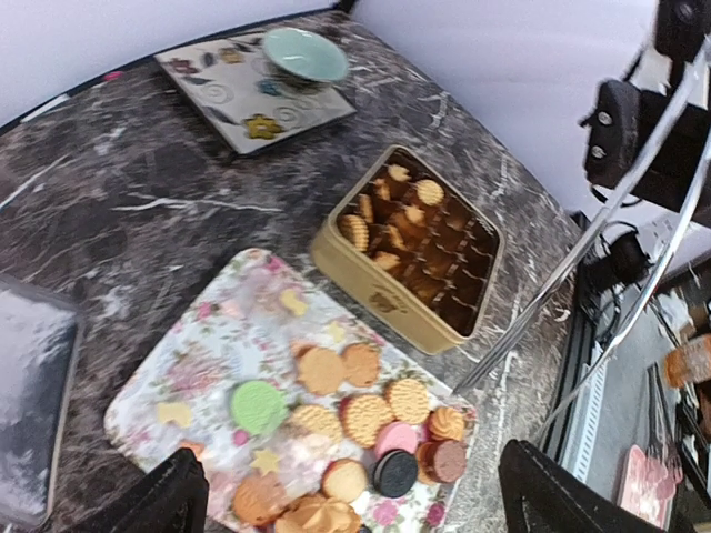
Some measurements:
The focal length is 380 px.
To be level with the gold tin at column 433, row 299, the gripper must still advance 26.5 centimetres.
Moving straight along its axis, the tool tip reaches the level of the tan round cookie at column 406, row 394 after 20.3 centimetres.
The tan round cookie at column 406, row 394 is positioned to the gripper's right.
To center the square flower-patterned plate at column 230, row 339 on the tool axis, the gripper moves 10.0 centimetres to the left and 9.1 centimetres down.
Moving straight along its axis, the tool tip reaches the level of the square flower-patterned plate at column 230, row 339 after 19.2 centimetres.
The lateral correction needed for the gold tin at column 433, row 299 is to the right.
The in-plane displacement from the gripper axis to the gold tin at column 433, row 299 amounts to 8.3 centimetres to the right and 9.2 centimetres down.
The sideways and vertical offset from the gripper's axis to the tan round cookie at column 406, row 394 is 5.3 centimetres to the right and 16.1 centimetres down.
